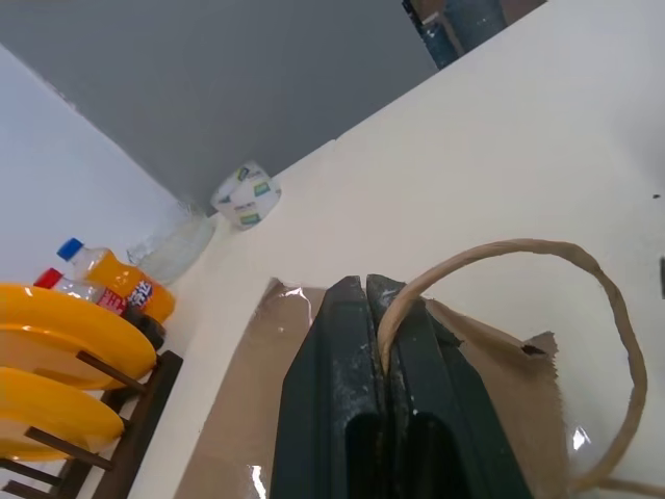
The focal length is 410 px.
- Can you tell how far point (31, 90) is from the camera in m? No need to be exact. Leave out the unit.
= 0.67
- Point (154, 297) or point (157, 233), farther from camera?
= point (157, 233)
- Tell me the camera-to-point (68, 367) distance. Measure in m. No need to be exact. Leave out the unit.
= 0.38
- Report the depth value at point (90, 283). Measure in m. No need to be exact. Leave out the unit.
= 0.48
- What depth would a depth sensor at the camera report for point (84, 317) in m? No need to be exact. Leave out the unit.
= 0.35
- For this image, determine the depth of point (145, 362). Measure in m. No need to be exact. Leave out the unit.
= 0.41
